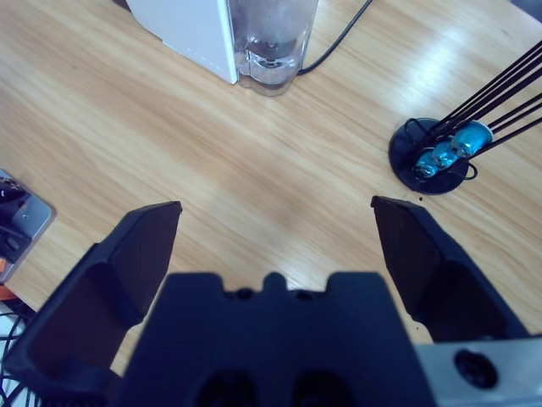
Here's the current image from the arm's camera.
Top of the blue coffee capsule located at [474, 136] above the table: 0.11 m
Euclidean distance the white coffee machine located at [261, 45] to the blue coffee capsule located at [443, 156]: 0.24 m
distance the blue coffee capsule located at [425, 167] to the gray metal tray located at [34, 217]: 0.49 m
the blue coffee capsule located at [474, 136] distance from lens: 0.24 m
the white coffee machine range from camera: 0.27 m
